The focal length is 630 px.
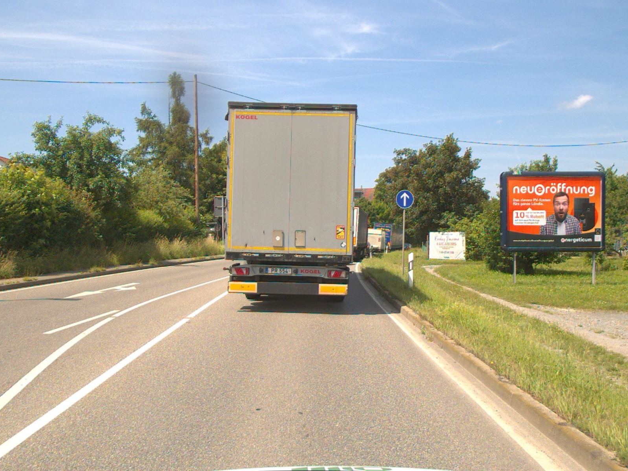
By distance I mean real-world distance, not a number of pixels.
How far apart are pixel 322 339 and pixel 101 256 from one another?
65.4 feet

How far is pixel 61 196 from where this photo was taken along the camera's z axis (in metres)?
23.2

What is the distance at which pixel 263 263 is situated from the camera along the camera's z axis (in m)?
13.5

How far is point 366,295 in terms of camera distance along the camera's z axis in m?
16.9

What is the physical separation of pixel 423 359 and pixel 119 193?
70.9ft

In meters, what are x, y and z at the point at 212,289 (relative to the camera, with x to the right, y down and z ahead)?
(-2.82, 1.43, 17.52)

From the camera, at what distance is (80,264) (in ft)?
76.4

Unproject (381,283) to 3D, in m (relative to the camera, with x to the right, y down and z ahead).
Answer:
(2.00, 1.36, 18.93)

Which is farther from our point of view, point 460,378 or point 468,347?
point 468,347

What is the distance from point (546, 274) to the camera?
27.8 metres

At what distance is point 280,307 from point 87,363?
6291mm

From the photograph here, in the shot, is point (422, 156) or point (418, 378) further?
point (422, 156)

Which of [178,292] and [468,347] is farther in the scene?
[178,292]

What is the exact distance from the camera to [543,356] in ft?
24.3

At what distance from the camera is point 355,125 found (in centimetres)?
1410

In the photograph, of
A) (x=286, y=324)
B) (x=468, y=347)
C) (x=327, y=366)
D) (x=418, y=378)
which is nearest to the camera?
(x=418, y=378)

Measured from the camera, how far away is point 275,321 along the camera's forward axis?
11.9 m

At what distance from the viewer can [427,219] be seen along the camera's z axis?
4647cm

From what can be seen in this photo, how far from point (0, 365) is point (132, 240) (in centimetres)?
2400

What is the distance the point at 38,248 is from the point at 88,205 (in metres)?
4.48

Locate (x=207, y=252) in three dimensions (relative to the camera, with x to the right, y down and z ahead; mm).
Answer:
(-6858, 1020, 40552)

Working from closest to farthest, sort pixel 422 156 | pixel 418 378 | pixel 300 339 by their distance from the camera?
pixel 418 378
pixel 300 339
pixel 422 156

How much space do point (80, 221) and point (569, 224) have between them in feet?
60.9
